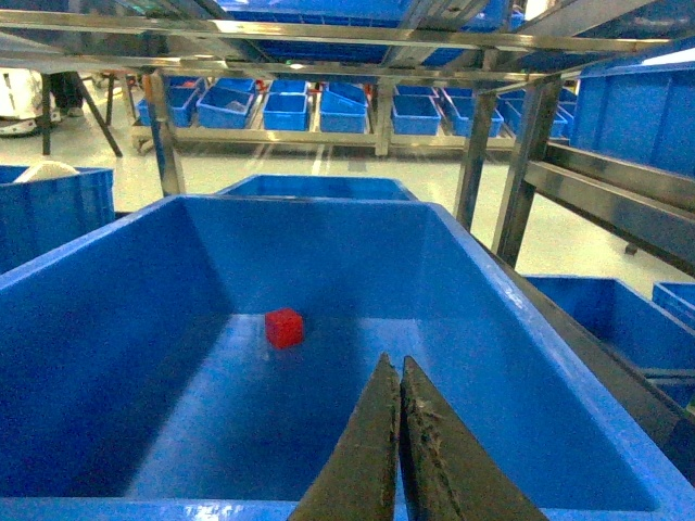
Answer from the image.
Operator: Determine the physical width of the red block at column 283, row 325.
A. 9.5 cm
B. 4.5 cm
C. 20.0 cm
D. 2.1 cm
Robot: B
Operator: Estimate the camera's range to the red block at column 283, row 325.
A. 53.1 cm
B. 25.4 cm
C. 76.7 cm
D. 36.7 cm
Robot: A
